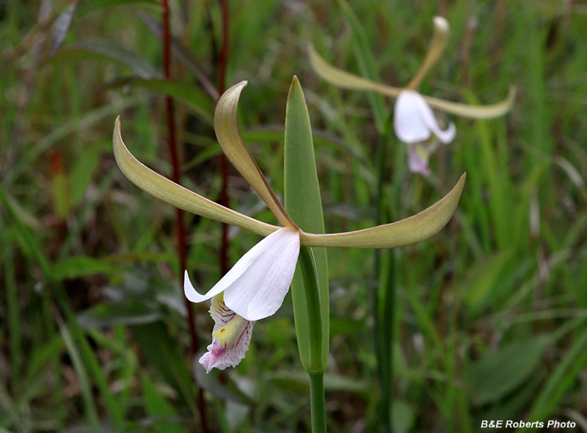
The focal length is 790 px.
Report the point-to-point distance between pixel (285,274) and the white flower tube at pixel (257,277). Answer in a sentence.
The actual distance between pixel (285,274) and the white flower tube at pixel (257,277) is close to 0.6 centimeters.
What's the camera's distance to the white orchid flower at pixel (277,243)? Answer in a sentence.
Seen from the camera, the white orchid flower at pixel (277,243) lies at a depth of 17.8 centimeters.
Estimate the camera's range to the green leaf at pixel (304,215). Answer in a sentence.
From the viewpoint of this photo, the green leaf at pixel (304,215) is 18.7 centimeters away.
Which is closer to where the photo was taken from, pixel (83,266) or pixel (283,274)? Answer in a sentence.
Between pixel (283,274) and pixel (83,266), the nearer to the camera turns out to be pixel (283,274).
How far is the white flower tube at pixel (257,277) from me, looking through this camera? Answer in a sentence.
Measured from the camera, the white flower tube at pixel (257,277) is 17.7 centimeters away.
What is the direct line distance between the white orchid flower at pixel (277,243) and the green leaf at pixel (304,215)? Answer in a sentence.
The direct distance between the white orchid flower at pixel (277,243) and the green leaf at pixel (304,215) works out to 1.3 centimeters.
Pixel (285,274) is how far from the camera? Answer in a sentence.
Pixel (285,274) appears at a camera distance of 17.5 centimeters.
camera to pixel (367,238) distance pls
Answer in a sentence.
Pixel (367,238) appears at a camera distance of 17.2 centimeters.
